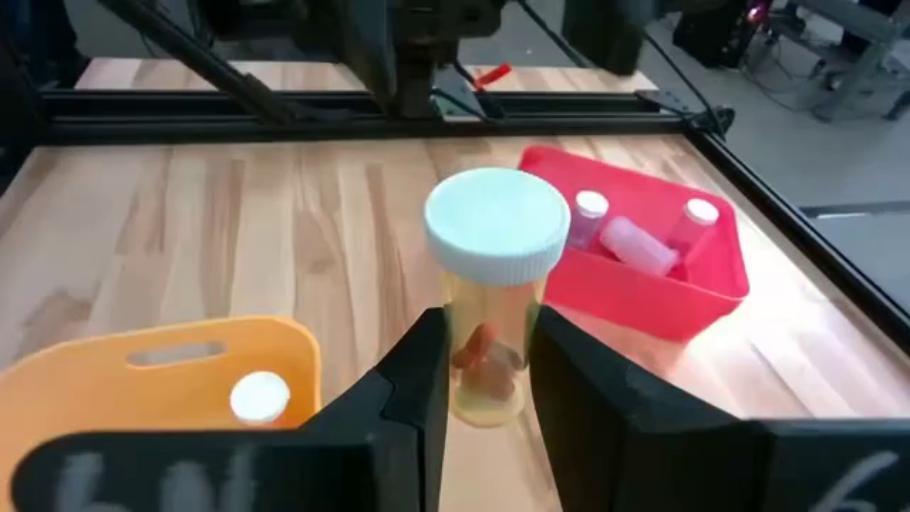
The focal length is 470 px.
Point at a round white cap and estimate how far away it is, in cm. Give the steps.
Location: (260, 393)
Edges: (231, 397), (289, 397)
Span in the image = 289 - 231 = 58 px
True span ≈ 2.7 cm
Distance = focal length * true span / span in the image = 470 * 2.7 / 58 = 21.9 cm
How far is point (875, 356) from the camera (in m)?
0.38
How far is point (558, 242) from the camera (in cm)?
7.9
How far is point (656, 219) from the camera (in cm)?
41.8
